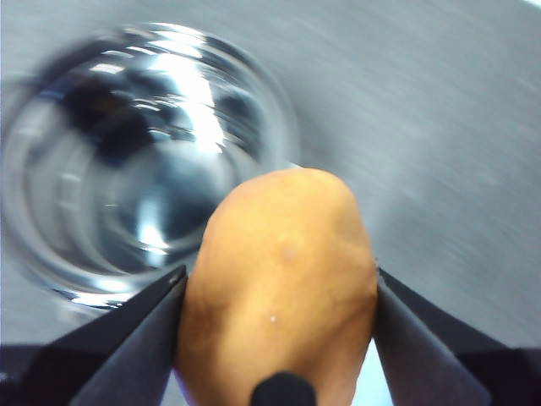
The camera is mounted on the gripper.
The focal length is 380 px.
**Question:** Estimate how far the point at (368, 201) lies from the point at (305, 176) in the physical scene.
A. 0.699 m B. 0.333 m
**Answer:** B

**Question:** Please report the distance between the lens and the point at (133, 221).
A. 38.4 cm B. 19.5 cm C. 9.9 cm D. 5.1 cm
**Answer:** A

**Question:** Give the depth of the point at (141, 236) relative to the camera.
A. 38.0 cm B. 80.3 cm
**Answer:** A

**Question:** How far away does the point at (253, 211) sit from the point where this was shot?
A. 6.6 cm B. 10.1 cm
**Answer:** B

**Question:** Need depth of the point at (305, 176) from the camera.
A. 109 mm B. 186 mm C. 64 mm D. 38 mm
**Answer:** A

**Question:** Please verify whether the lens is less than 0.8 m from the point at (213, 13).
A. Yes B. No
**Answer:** A

